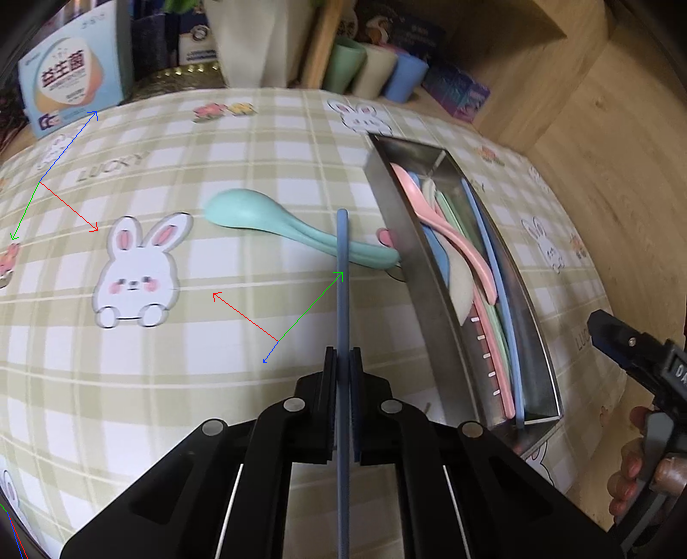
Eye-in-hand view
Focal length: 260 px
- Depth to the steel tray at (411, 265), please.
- roughly 183 mm
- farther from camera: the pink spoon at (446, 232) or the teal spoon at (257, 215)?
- the pink spoon
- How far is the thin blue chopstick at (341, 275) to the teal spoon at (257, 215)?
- roughly 72 mm
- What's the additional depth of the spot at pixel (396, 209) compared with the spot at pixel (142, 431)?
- roughly 91 mm
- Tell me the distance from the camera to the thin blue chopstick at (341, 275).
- roughly 164 mm
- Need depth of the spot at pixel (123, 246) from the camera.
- roughly 146 mm
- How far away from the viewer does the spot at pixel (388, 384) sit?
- roughly 97 mm
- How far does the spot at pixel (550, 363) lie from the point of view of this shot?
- roughly 150 mm
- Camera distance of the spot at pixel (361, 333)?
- roughly 167 mm
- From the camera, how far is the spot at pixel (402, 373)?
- roughly 162 mm
